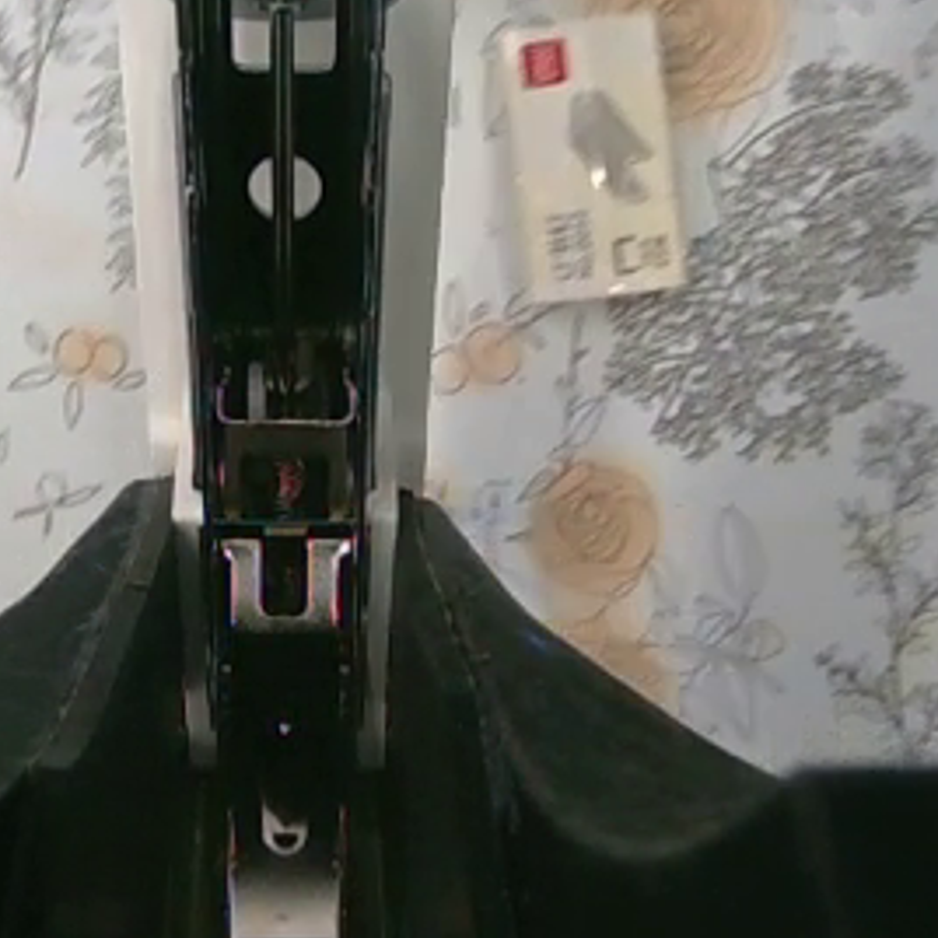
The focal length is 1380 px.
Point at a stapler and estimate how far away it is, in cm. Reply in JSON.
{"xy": [264, 862], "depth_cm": 13.4}
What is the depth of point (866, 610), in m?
0.283
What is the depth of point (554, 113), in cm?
26.5
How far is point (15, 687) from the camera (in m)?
0.089
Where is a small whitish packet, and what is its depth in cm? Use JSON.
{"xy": [582, 85], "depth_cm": 26.4}
